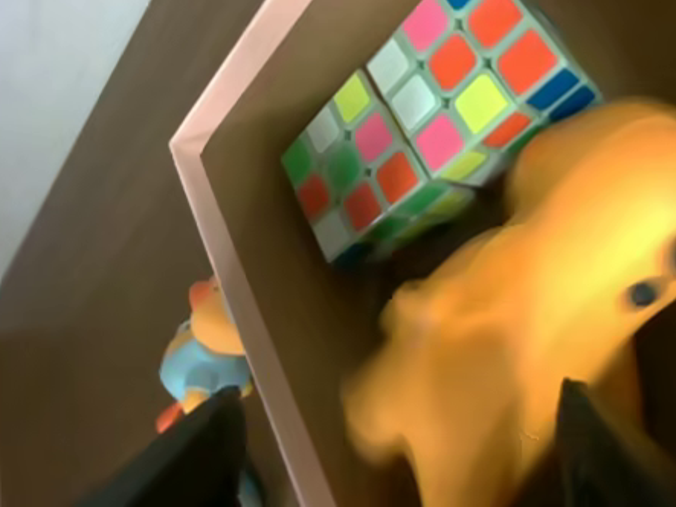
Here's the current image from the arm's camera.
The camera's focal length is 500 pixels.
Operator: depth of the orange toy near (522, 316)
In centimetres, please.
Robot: The depth is 14 centimetres.
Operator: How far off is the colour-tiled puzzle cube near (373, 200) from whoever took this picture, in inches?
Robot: Approximately 7 inches.
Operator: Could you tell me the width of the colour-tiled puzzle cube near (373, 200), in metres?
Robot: Maybe 0.06 metres.
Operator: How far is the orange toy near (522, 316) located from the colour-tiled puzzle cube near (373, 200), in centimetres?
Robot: Roughly 8 centimetres.
